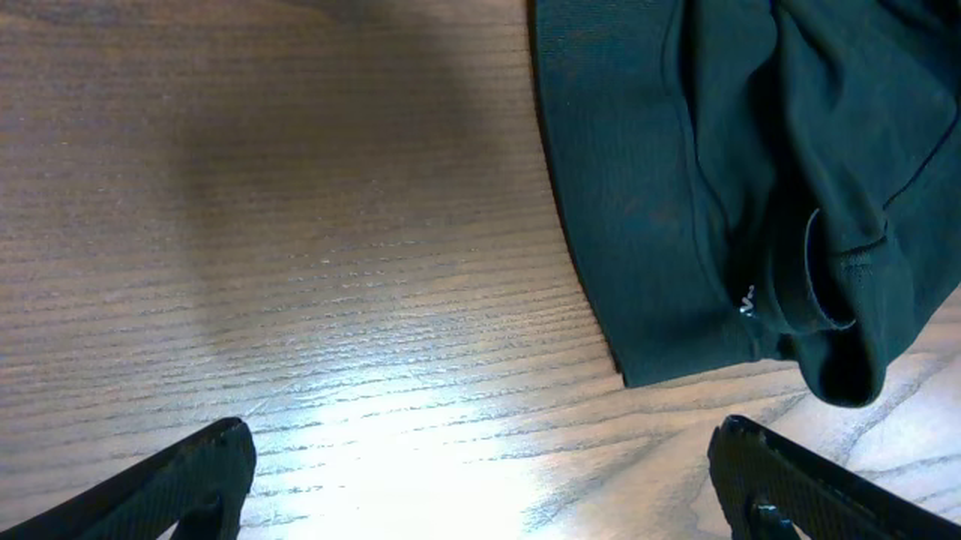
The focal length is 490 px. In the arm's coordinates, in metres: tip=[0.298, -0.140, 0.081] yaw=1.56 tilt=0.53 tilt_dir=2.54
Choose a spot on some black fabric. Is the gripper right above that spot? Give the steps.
Black fabric: at (753, 134)
Spot straight below the gripper: (405, 355)
Gap right in the picture ≈ 0.146 m
Gap up in the picture ≈ 0.092 m
Picture right, in the arm's axes = (cos(yaw), sin(yaw)) = (cos(1.56), sin(1.56)) = (0.011, 1.000)
Picture up, in the arm's axes = (-sin(yaw), cos(yaw)) = (-1.000, 0.011)
Move = gap right × picture right + gap up × picture up = 0.146 × (0.011, 1.000) + 0.092 × (-1.000, 0.011) = (-0.090, 0.147) m
Goal = tip + move = (0.298, -0.140) + (-0.090, 0.147) = (0.208, 0.007) m
Distance to move = √((-0.090)² + 0.147²) = 0.172 m
Lined up (within 0.02 m)? 0.172 ≥ 0.02, so no
